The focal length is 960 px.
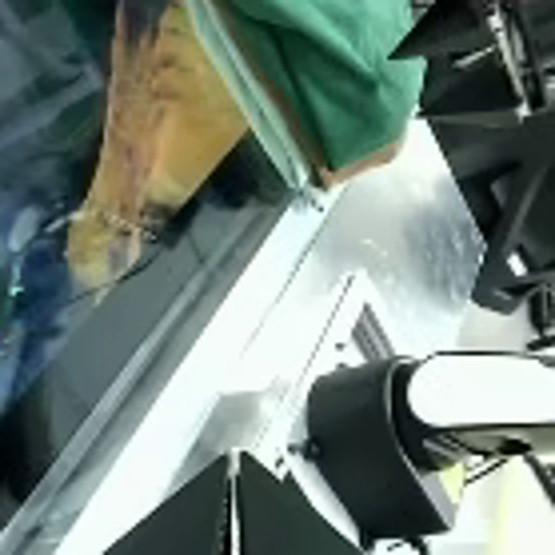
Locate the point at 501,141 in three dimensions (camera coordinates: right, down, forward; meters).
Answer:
(0.434, -0.263, 1.912)

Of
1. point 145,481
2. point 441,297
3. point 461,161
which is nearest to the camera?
point 145,481

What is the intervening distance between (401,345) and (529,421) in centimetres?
29.9

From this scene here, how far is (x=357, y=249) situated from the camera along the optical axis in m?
0.915

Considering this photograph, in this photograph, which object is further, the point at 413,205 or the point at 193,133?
the point at 413,205

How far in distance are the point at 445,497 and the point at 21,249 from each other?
368 millimetres

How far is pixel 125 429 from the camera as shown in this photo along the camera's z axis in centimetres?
58.8

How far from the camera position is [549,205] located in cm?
197.8

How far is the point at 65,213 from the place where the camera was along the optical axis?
1.968 feet

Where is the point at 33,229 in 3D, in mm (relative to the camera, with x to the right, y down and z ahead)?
(-145, -29, 569)

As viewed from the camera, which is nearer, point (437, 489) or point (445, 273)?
point (437, 489)

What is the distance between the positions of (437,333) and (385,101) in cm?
30.4

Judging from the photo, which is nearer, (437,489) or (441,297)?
(437,489)

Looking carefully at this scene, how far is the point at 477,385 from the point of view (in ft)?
2.161

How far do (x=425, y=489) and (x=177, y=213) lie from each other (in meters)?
0.270

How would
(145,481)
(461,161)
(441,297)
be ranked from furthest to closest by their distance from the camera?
(461,161) → (441,297) → (145,481)

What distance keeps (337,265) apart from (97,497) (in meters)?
0.385

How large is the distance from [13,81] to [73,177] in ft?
0.228

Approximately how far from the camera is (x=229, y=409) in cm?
68.2

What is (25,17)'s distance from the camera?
0.610 meters

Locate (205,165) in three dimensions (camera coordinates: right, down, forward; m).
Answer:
(-0.056, -0.087, 0.751)

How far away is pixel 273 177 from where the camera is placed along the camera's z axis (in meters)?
0.827

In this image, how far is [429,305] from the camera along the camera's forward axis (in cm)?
102.2
